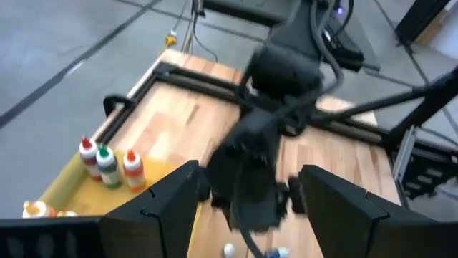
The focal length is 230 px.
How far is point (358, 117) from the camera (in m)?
0.753
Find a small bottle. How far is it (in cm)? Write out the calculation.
Pixel: (134, 173)
Opposite edges: (125, 172), (142, 168)
Size in pixels = √((142 - 125)² + (172 - 168)²) = 17 px
True size ≈ 3.0 cm
Depth = focal length · true size / size in pixels = 230 · 3.0 / 17 = 40.6 cm
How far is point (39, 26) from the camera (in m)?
2.182
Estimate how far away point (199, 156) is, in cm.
55.5
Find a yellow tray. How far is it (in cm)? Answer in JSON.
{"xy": [79, 194], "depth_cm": 44.5}
